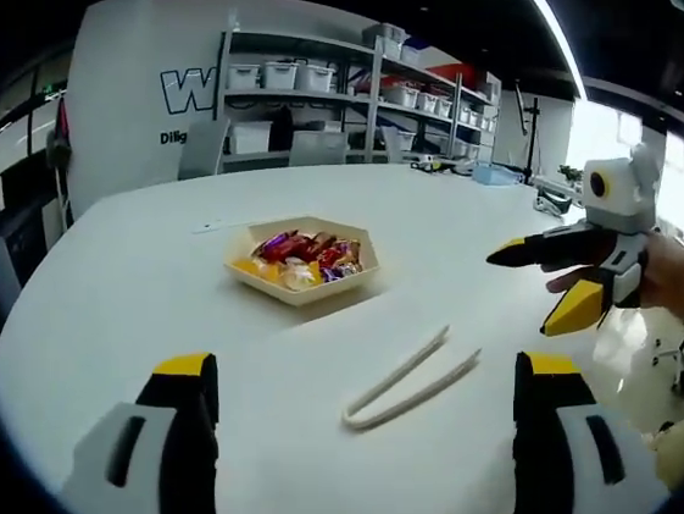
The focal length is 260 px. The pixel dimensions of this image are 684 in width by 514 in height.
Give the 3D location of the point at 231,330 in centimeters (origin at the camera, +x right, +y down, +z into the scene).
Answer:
(-11.5, 7.6, 24.1)

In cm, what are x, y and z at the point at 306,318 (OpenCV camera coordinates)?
(-3.8, 6.5, 26.8)

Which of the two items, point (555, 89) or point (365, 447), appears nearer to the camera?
point (365, 447)

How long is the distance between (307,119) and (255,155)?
0.952 meters

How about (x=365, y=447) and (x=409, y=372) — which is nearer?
(x=365, y=447)

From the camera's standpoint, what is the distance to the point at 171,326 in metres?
0.230

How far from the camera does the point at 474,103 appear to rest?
11.112 feet

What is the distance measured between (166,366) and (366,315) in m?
0.221

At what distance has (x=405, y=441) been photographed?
149 mm

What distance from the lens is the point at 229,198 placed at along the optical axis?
64.2 cm

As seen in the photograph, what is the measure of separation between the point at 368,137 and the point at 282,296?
2.429m

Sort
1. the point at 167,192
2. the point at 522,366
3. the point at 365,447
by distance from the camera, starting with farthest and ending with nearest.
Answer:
1. the point at 167,192
2. the point at 365,447
3. the point at 522,366

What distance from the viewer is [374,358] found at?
22.4cm

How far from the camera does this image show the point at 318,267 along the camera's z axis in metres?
0.328

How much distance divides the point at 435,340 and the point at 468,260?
220mm

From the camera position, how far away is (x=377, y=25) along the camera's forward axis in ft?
6.273

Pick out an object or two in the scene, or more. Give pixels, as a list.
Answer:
- smooth white worktop (126, 281)

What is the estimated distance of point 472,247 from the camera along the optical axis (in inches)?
17.60
